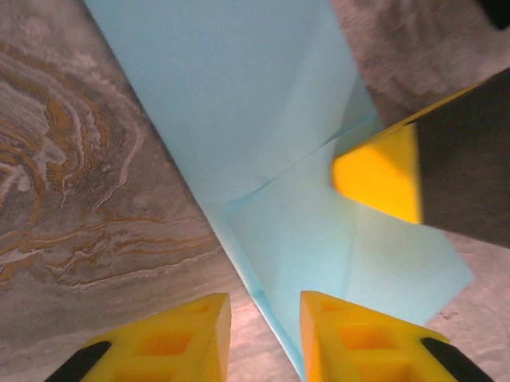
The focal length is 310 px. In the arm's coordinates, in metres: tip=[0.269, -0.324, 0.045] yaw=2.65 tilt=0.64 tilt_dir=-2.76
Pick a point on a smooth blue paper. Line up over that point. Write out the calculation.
Smooth blue paper: at (250, 91)
Where the gripper would land: (228, 284)
Gap right in the picture ≈ 0.008 m
Gap up in the picture ≈ 0.076 m
Picture right, in the arm's axes = (cos(yaw), sin(yaw)) = (cos(2.65), sin(2.65)) = (-0.882, 0.472)
Picture up, in the arm's axes = (-sin(yaw), cos(yaw)) = (-0.472, -0.882)
Move = gap right · picture right + gap up · picture up = 0.008 · (-0.882, 0.472) + 0.076 · (-0.472, -0.882) = (-0.043, -0.063) m
Goal = tip + move = (0.269, -0.324) + (-0.043, -0.063) = (0.226, -0.387) m
Length of the move = √((-0.043)² + (-0.063)²) = 0.076 m
Lined up already (within 0.02 m)? 0.076 ≥ 0.02, so no
